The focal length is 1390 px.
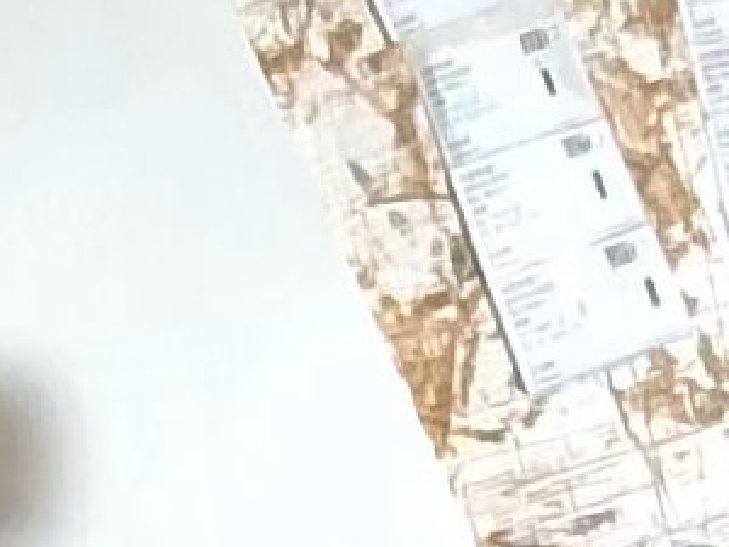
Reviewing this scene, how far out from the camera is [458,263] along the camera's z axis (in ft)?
1.60

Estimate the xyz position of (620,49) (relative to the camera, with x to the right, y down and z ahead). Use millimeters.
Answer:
(93, -81, 495)

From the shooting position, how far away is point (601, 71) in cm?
49.5

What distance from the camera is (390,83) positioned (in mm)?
496

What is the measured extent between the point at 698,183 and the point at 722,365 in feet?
0.21

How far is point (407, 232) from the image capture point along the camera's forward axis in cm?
49.0

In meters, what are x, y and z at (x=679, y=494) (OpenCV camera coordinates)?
(0.106, 0.074, 0.476)

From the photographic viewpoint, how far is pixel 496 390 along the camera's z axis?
48.3 centimetres

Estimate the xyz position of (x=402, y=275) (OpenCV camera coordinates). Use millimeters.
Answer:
(13, 1, 488)

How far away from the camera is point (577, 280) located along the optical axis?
48.2 centimetres

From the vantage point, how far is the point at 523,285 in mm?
482

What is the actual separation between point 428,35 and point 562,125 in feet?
0.19

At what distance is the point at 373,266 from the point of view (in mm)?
488

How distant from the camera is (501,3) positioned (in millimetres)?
497

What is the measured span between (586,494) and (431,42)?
16.5 centimetres
